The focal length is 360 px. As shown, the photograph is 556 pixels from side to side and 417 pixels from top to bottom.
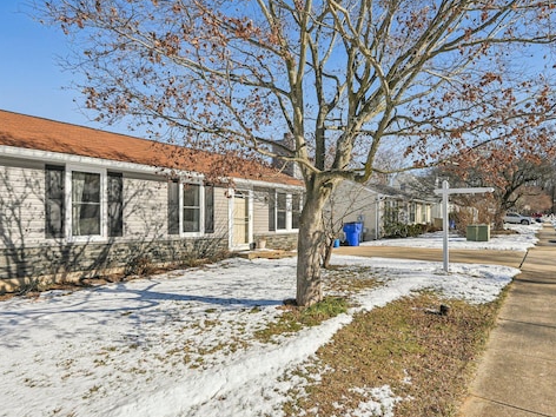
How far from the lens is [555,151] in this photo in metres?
4.40

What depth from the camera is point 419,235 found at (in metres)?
24.7

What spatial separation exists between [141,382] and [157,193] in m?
7.26

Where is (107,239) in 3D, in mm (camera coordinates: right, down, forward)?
(-4214, 781, 8793)

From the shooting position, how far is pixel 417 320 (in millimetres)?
5280

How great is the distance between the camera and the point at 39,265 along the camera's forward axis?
25.0 feet

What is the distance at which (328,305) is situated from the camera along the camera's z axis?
215 inches

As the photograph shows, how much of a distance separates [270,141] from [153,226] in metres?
5.49

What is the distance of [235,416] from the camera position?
9.33 feet

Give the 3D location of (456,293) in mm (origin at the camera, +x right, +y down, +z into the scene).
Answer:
(3506, 1683, 6956)

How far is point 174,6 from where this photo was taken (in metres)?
4.30

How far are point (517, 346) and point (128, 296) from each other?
633 cm

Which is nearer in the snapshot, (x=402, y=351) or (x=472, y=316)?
(x=402, y=351)

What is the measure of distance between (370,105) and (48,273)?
24.5 feet

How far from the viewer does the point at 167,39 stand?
177 inches

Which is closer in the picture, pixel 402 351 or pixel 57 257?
pixel 402 351

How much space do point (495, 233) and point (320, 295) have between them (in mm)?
23839

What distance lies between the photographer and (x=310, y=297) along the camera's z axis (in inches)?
221

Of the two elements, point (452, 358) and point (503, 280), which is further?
point (503, 280)

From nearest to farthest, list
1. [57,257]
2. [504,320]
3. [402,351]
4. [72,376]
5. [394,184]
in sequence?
1. [72,376]
2. [402,351]
3. [504,320]
4. [57,257]
5. [394,184]

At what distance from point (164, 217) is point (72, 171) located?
2679mm

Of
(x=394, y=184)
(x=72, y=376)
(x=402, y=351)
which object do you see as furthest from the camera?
(x=394, y=184)

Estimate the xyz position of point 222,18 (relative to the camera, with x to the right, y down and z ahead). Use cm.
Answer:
(-72, -245, 463)
